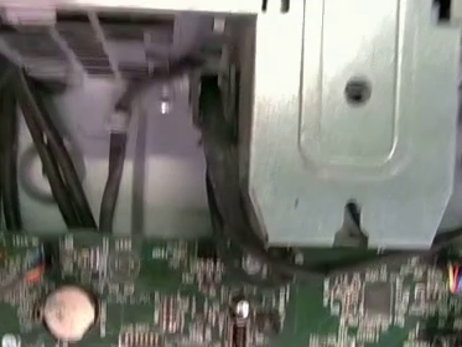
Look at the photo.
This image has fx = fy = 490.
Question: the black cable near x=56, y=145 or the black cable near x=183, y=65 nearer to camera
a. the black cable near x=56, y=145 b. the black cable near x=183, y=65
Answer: b

